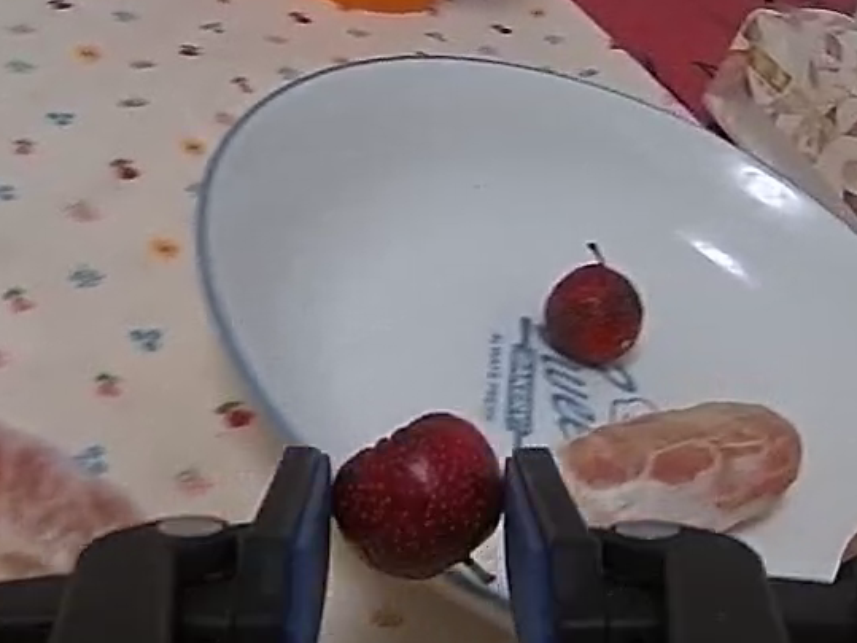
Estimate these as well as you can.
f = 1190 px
**Question:** If the peeled pink segment swapped spots with whatever lies at the centre of the frame, would the peeled pink segment head right or left?
**Answer:** left

**Question:** If the photo is revealed on screen with an upward wipe, which of the peeled pink segment or the small red fruit at (593, 312) shows up first?
**Answer:** the peeled pink segment

**Question:** Cropping away the half of the image with the peeled pink segment, which half would be kept, right or left?
**Answer:** left

